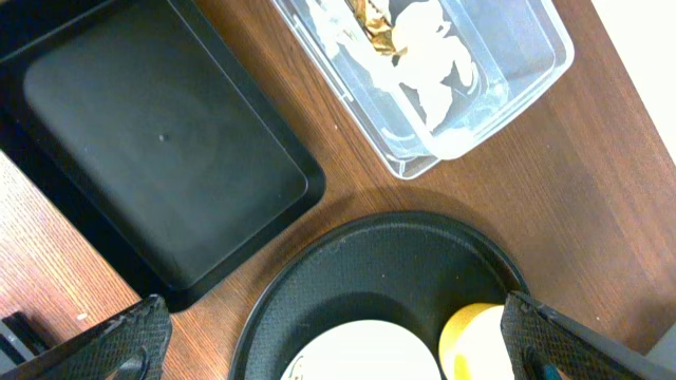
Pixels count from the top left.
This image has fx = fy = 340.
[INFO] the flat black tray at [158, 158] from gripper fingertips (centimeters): 28.2
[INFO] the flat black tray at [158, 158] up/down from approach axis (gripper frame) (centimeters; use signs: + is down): 4.0
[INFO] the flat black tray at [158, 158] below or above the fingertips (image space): above
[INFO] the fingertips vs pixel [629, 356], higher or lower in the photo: higher
